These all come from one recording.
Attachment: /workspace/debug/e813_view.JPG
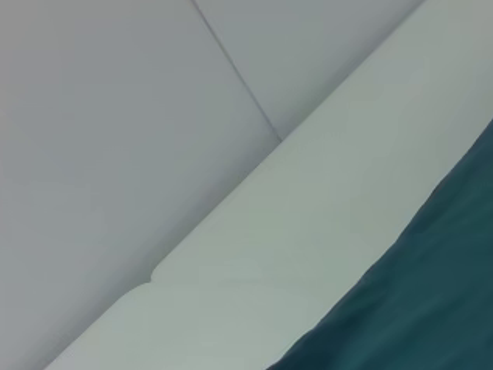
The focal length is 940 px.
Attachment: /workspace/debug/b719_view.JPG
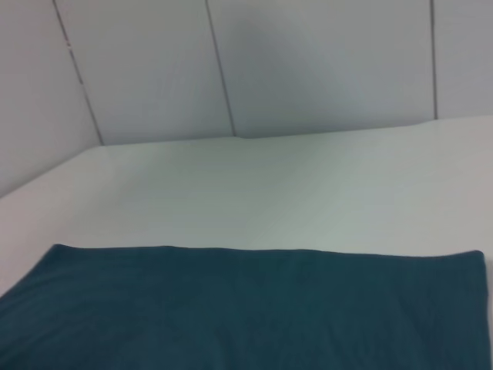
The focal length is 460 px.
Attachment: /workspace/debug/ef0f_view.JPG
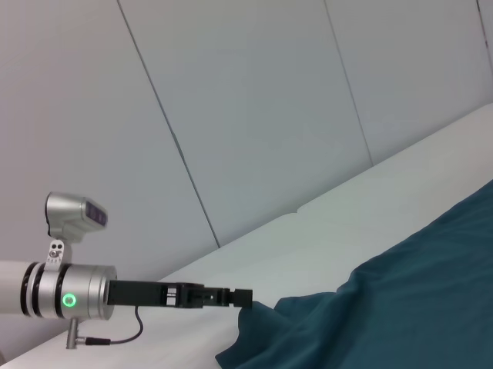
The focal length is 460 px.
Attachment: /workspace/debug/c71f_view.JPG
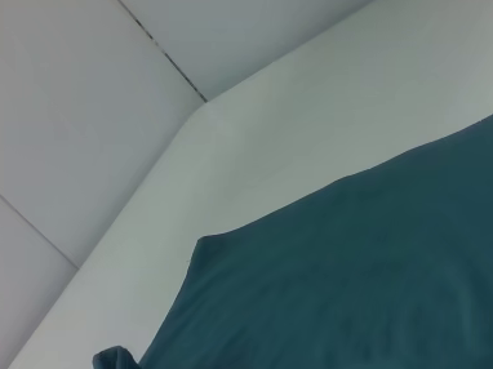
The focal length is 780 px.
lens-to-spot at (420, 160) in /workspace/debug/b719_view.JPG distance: 67.1 centimetres
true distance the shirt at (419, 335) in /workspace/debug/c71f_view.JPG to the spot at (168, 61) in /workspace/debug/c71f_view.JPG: 88.8 centimetres
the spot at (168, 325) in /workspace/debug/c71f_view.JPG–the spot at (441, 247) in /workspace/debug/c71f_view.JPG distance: 28.9 centimetres
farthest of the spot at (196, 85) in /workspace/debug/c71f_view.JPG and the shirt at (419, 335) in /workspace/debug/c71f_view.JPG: The spot at (196, 85) in /workspace/debug/c71f_view.JPG
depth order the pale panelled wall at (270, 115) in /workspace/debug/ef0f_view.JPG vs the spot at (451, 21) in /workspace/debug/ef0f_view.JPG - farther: The spot at (451, 21) in /workspace/debug/ef0f_view.JPG
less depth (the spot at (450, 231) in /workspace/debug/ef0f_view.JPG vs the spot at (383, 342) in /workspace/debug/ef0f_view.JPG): The spot at (383, 342) in /workspace/debug/ef0f_view.JPG
